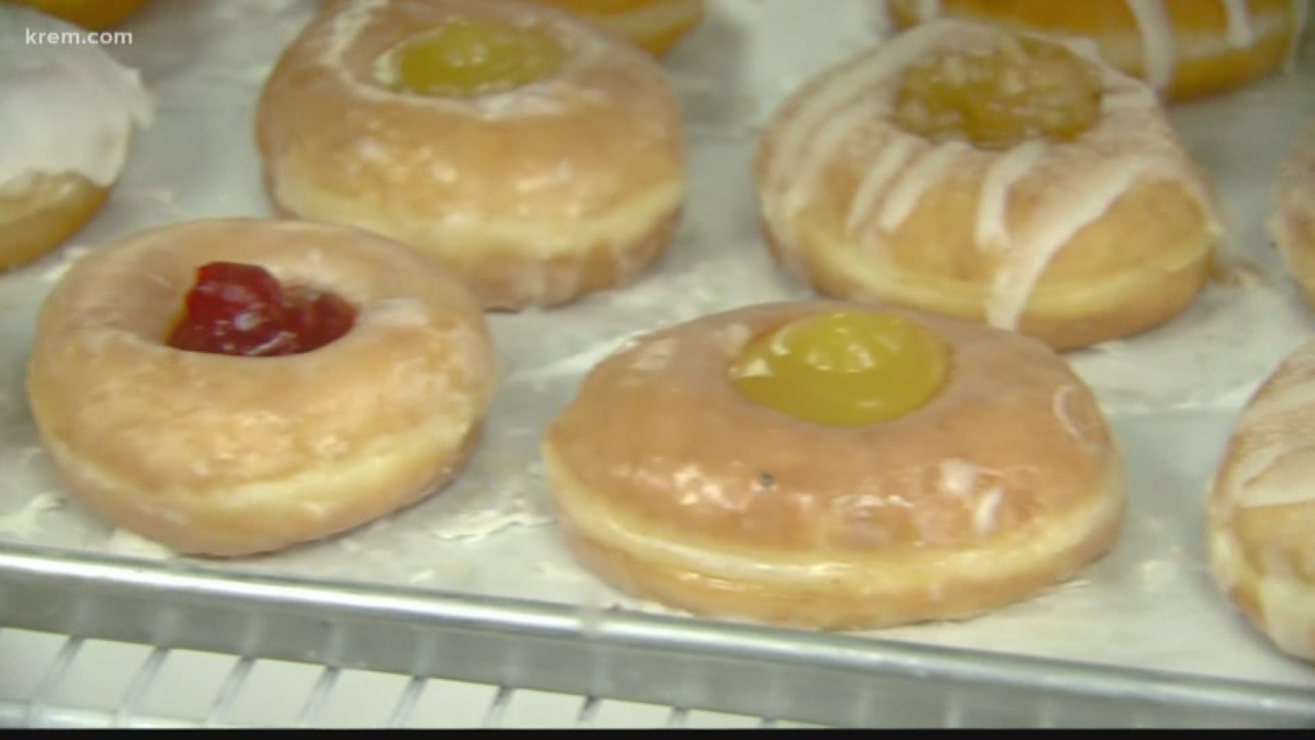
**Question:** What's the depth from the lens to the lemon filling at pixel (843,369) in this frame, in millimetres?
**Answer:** Approx. 467 mm.

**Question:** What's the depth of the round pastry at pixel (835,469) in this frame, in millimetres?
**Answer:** Approx. 448 mm.

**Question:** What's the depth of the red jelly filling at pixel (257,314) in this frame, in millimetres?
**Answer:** Approx. 479 mm.

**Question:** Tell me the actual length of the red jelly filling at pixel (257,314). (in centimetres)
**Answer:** Approx. 3.2 cm.

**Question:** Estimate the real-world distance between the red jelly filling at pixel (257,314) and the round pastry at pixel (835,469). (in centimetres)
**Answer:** Approx. 11.4 cm.

